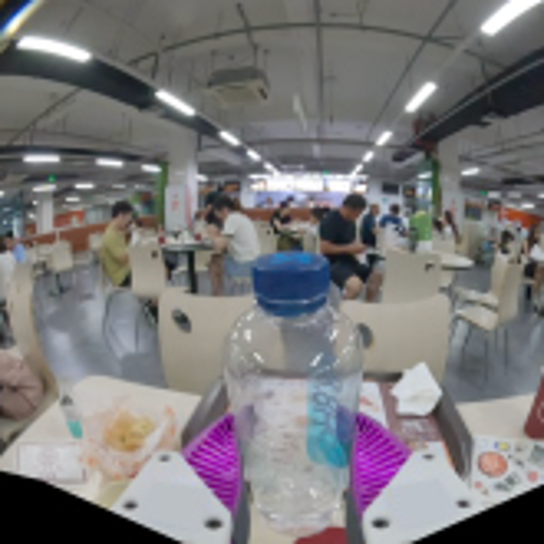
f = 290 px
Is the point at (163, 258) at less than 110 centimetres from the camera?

no

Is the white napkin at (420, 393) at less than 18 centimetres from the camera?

no

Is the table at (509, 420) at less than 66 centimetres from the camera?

yes

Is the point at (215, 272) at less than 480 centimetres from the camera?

yes

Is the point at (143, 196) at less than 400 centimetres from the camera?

no

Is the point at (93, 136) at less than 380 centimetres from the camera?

no

